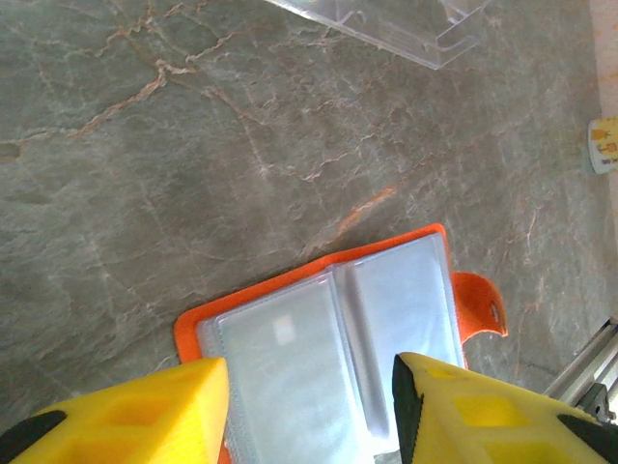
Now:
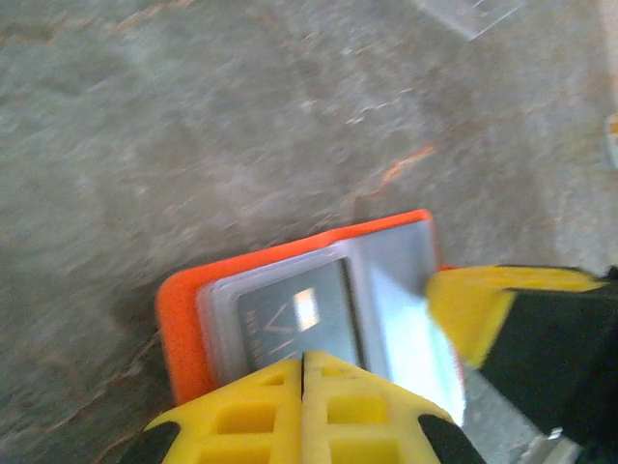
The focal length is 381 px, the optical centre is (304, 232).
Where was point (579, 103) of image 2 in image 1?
[559, 114]
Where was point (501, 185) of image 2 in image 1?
[467, 211]
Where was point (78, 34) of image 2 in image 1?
[44, 146]
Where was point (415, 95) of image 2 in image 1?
[377, 139]
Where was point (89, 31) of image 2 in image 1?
[53, 141]
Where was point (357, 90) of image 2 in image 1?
[316, 146]
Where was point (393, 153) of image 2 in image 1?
[351, 200]
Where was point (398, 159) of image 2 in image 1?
[356, 206]
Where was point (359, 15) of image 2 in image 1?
[320, 72]
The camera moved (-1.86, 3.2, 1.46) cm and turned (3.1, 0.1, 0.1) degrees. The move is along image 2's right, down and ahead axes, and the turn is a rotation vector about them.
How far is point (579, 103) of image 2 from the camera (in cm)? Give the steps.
In image 1: (559, 114)
Lens distortion: small
Without the rotation = (559, 114) rotated by (-3.1, -0.1, -0.1) degrees = (554, 136)
Shift in y = 136 - 103 = 33 px
Pixels from centre = 136 - 232 = -96 px
Depth = (focal length * move down - pixels from centre * move ahead) / shift = (381 * 3.2 - (-96) * 1.46) / 33 = (1219.2 - (-140.16)) / 33 = 1359.36 / 33 = 41.2 cm
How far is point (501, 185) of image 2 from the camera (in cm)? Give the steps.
In image 1: (467, 211)
Lens distortion: small
Without the rotation = (467, 211) rotated by (-3.1, -0.1, -0.1) degrees = (466, 231)
Shift in y = 231 - 185 = 46 px
Pixels from centre = 231 - 232 = -1 px
Depth = (focal length * move down - pixels from centre * move ahead) / shift = (381 * 3.2 - (-1) * 1.46) / 46 = (1219.2 - (-1.46)) / 46 = 1220.66 / 46 = 26.5 cm
